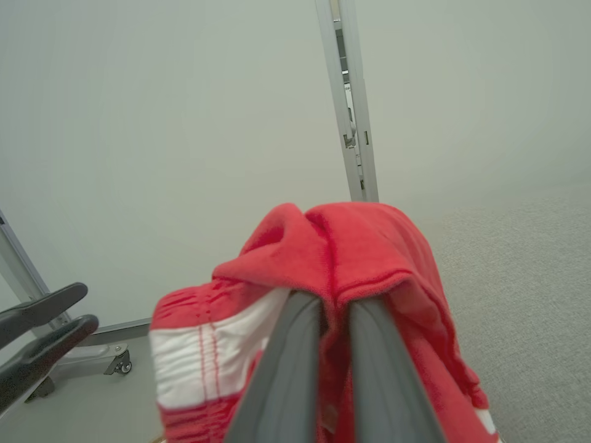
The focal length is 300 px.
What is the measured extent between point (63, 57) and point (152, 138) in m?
0.27

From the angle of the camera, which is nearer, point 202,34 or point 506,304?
point 506,304

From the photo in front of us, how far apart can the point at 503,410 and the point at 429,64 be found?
0.79 metres

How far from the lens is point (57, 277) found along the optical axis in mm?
1025

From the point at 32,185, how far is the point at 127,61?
465mm

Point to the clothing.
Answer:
(330,264)

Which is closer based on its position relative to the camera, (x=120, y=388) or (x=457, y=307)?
(x=457, y=307)

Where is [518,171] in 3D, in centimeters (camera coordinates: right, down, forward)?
(65.9, -15.0, 83.2)

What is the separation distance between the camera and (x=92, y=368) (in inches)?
38.07

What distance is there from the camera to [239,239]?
0.96m

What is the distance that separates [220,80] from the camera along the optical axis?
0.81 metres

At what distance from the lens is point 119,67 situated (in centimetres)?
80.5

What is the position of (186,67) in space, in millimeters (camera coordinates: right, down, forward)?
(-271, -384, 802)

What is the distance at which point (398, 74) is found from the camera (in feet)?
2.54

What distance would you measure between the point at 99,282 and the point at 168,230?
323mm

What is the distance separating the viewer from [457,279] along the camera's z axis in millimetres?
381

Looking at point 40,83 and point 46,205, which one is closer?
point 40,83

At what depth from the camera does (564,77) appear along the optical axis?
739mm
